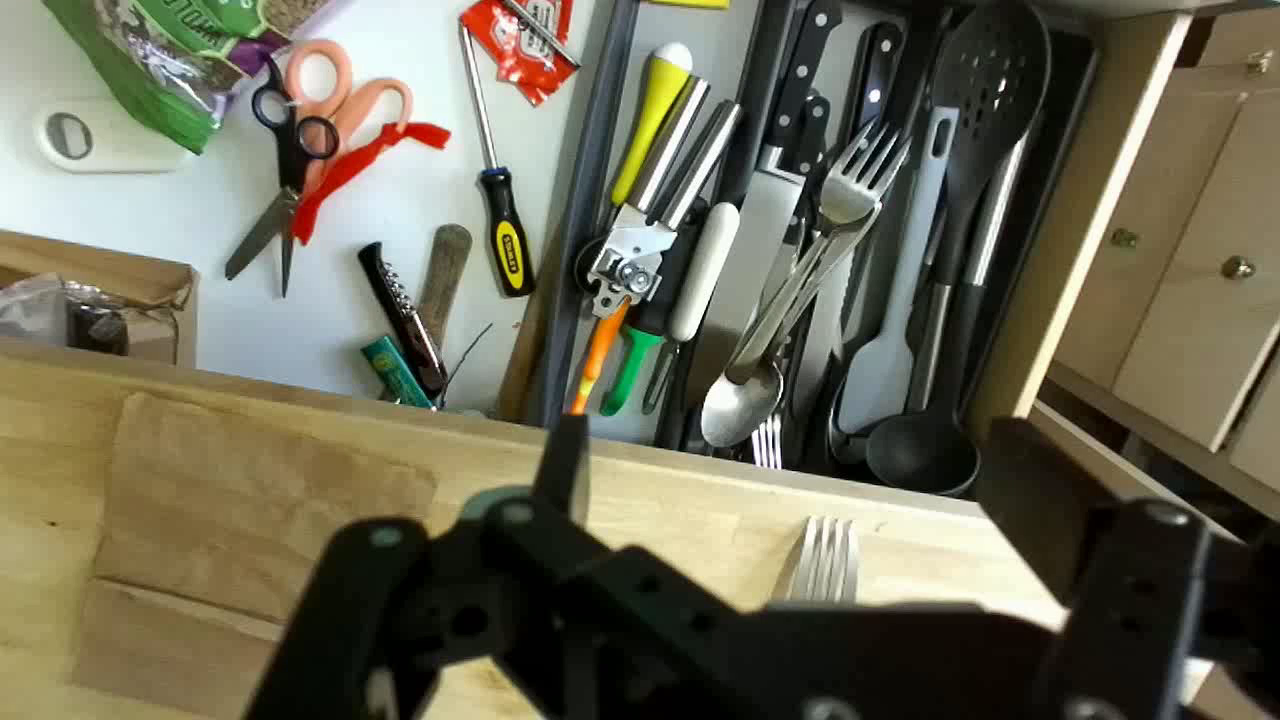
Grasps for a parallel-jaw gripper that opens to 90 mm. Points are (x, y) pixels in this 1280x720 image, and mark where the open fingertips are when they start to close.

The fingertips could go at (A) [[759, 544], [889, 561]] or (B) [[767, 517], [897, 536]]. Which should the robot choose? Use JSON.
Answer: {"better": "A", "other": "slips"}

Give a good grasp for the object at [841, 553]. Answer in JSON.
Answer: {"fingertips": [[774, 557], [868, 558]]}

